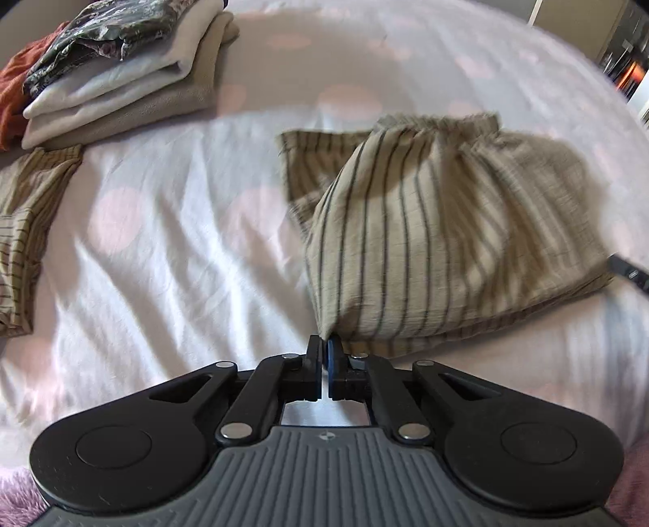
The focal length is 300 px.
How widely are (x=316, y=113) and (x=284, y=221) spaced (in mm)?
137

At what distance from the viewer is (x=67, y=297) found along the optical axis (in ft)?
0.61

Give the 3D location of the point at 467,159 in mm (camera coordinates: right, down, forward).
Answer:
(100, -79, 186)

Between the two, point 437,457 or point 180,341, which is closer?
point 437,457

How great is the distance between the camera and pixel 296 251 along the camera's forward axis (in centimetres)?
21.6

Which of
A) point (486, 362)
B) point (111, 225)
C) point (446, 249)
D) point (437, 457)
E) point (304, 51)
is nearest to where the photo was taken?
point (437, 457)

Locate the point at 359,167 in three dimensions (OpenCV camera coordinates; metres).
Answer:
(0.020, -0.060, 0.168)

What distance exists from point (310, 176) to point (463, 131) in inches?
4.95

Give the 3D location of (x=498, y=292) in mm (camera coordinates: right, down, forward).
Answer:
(109, 13, 167)

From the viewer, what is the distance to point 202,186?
23.8 centimetres

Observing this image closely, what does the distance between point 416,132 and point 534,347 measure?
0.18 meters

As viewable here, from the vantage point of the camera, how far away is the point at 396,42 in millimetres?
370

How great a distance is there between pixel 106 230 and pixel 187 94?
154 millimetres

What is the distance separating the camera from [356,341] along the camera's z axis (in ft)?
0.49

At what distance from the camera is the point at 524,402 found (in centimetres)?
6.2

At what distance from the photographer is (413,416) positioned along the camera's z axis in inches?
2.51

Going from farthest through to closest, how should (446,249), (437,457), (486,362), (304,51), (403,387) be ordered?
(304,51) > (486,362) > (446,249) > (403,387) > (437,457)

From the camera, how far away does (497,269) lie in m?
0.16

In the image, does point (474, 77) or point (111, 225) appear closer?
point (111, 225)

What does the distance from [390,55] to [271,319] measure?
1.295 feet

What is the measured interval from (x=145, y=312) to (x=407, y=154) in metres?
0.21

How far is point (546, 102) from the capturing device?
35.0 cm

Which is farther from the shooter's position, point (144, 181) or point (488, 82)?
point (488, 82)
